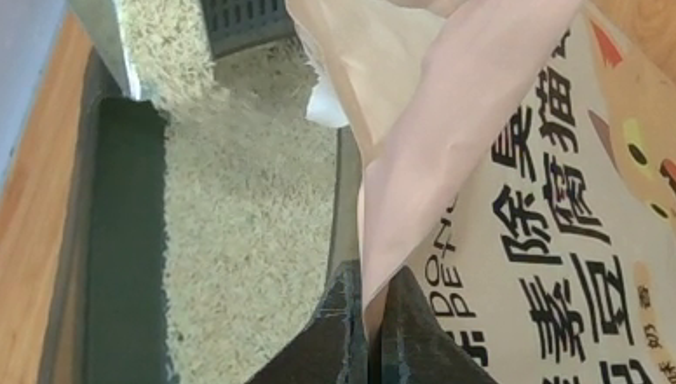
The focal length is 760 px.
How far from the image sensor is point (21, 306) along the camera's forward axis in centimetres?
67.8

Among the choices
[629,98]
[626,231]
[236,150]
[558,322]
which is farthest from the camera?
[236,150]

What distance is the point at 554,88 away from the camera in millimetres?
224

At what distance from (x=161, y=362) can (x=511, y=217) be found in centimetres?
42.1

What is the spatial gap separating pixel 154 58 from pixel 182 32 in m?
0.022

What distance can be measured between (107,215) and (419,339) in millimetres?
464

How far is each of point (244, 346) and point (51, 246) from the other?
249 millimetres

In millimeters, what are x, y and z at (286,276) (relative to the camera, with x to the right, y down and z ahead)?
(-33, 56, 504)

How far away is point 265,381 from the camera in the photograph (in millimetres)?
89

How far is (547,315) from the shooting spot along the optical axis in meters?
0.180

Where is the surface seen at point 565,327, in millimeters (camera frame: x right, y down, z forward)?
(57, 33, 183)

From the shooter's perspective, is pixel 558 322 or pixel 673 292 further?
pixel 673 292

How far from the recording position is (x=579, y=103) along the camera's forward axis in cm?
23.4

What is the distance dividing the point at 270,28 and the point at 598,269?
310 millimetres

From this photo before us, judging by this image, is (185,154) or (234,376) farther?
(185,154)

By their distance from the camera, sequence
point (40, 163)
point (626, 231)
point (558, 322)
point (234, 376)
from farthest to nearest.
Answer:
1. point (40, 163)
2. point (234, 376)
3. point (626, 231)
4. point (558, 322)

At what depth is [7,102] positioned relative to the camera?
2.436ft

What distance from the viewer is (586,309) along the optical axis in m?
0.192

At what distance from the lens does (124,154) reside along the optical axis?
0.556m

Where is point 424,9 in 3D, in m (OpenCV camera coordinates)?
(0.021, -0.044, 0.182)

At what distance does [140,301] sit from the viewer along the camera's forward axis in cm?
55.0

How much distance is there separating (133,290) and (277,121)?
6.23 inches

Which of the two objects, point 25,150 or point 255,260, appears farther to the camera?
point 25,150
